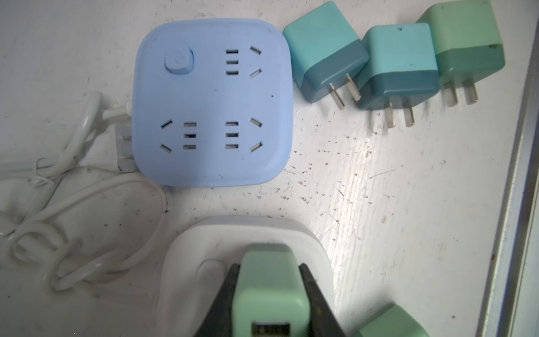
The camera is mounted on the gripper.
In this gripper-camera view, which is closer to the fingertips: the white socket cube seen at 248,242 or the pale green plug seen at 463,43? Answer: the white socket cube
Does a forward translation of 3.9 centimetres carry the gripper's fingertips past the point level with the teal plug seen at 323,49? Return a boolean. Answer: false
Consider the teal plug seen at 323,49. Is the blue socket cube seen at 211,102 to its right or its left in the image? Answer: left
